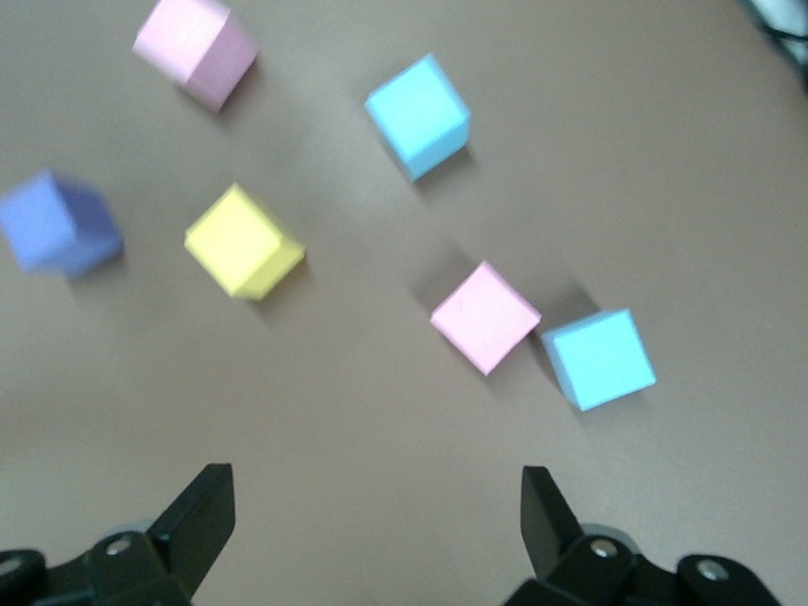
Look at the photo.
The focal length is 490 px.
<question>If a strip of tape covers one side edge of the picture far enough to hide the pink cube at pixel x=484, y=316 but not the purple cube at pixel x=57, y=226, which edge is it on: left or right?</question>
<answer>right</answer>
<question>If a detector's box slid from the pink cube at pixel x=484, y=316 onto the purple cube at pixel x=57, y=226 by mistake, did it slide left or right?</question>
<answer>left</answer>
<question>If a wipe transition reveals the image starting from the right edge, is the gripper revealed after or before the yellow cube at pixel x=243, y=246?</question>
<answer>before</answer>
